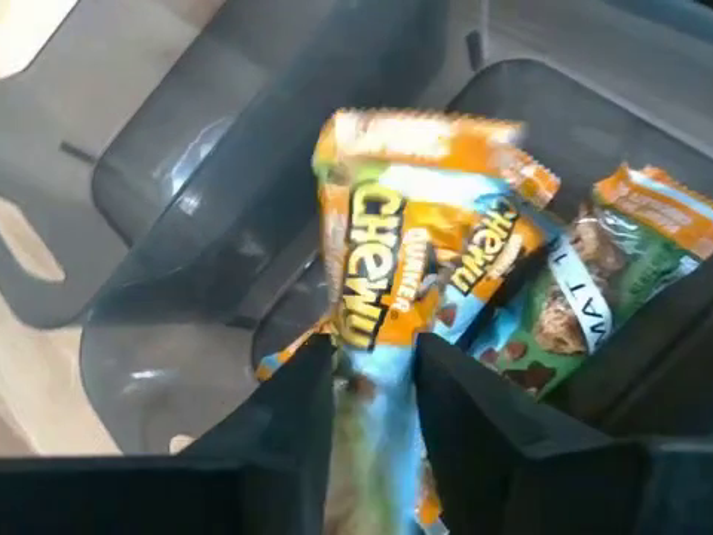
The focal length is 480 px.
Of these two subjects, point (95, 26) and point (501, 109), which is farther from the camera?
point (95, 26)

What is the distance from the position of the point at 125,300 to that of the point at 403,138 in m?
0.112

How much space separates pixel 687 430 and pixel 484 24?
0.166 metres

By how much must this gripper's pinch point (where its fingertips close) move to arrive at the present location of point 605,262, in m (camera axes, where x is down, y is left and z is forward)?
(-0.020, -0.075, 0.048)

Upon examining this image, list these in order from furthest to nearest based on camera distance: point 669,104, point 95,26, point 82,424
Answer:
point 95,26 > point 82,424 > point 669,104

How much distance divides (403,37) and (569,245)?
0.095 meters

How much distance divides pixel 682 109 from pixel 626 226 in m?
0.056

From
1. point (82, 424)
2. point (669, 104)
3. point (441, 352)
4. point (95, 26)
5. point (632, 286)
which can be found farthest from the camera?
point (95, 26)

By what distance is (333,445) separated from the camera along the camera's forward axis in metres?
0.101

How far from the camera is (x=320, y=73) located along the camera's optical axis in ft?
0.542

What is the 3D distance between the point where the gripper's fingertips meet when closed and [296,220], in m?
0.098

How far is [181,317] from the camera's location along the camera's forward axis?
0.179 meters

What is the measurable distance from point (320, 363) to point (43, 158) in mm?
233

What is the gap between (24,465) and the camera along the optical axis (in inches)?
1.30

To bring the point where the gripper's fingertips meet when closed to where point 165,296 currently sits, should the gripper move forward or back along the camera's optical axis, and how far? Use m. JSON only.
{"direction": "forward", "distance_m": 0.061}

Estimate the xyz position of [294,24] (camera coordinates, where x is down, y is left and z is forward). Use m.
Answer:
(-0.124, 0.032, 0.243)

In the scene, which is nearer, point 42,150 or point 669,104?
point 669,104

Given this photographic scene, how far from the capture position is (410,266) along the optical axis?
0.098 meters

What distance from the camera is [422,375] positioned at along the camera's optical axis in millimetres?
93

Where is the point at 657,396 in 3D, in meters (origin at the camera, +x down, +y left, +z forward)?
(0.042, -0.097, 0.160)

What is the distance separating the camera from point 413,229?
0.098 metres

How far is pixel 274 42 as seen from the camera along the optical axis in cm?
24.5

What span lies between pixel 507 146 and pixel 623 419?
11.3 cm

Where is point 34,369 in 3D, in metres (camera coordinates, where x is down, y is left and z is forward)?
(0.057, 0.179, 0.256)

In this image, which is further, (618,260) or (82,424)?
(82,424)

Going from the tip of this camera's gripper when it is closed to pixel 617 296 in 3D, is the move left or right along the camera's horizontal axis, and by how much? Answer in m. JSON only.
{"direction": "right", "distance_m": 0.078}

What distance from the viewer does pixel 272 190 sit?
178 millimetres
